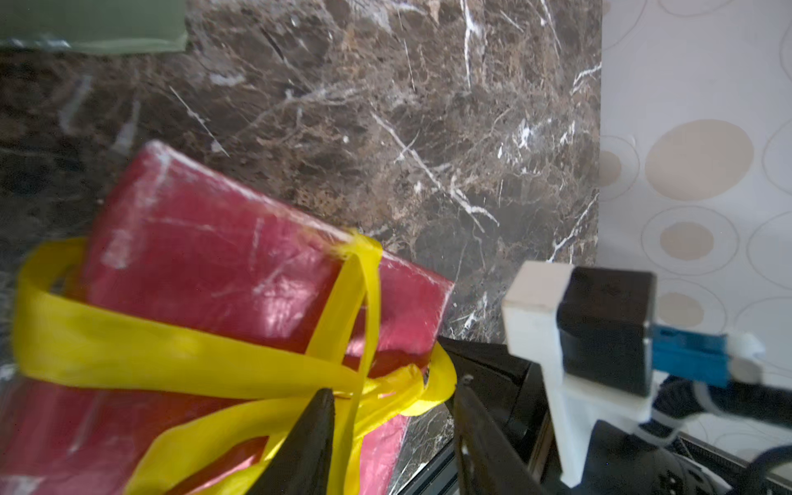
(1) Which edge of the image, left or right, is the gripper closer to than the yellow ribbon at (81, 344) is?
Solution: right
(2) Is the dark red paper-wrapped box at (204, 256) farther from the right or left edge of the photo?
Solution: right
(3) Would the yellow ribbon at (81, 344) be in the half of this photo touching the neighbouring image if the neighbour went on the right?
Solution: no
